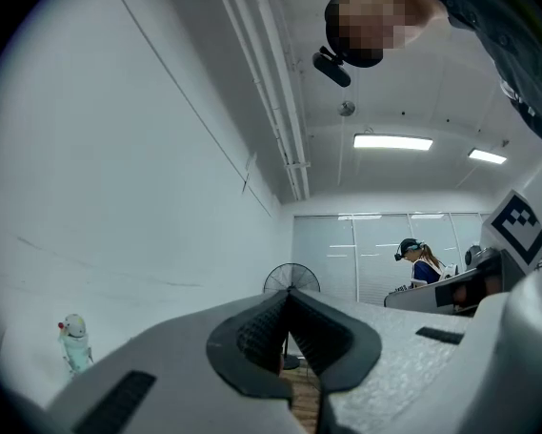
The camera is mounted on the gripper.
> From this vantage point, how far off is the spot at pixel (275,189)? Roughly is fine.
9 feet
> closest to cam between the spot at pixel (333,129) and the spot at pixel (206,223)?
The spot at pixel (206,223)
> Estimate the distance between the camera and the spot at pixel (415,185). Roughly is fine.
7 feet
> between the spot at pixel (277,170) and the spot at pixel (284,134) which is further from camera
The spot at pixel (277,170)
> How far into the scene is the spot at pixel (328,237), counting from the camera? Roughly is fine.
8 feet
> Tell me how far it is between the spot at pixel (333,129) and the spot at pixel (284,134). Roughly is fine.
4 feet
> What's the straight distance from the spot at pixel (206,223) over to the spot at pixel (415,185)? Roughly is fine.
12 feet
